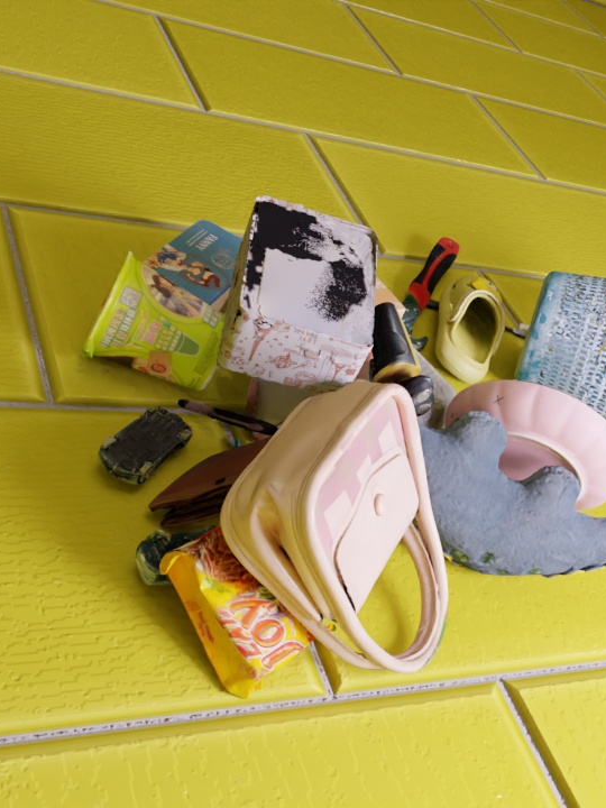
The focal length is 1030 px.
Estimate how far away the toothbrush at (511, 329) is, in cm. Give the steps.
Opposite edges: (427, 305), (527, 332)
True size across the line of sight ≈ 13.8 cm
Apparent size = √((527 − 427)² + (332 − 305)²) = 104 px
Depth = focal length × true size ÷ apparent size = 1030 × 13.8 ÷ 104 = 136.7 cm
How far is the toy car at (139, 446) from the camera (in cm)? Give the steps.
Opposite edges: (110, 474), (178, 413)
True size across the line of sight ≈ 8.2 cm
Apparent size = √((178 − 110)² + (474 − 413)²) = 91 px
Depth = focal length × true size ÷ apparent size = 1030 × 8.2 ÷ 91 = 92.8 cm
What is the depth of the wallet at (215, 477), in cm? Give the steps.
Opposite edges: (160, 525), (268, 439)
True size across the line of sight ≈ 11.9 cm
Apparent size = √((268 − 160)² + (525 − 439)²) = 138 px
Depth = focal length × true size ÷ apparent size = 1030 × 11.9 ÷ 138 = 88.8 cm
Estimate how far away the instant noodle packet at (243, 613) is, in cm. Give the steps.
Opposite edges: (172, 550), (274, 671)
True size across the line of sight ≈ 12.5 cm
Apparent size = √((274 − 172)² + (671 − 550)²) = 158 px
Depth = focal length × true size ÷ apparent size = 1030 × 12.5 ÷ 158 = 81.5 cm
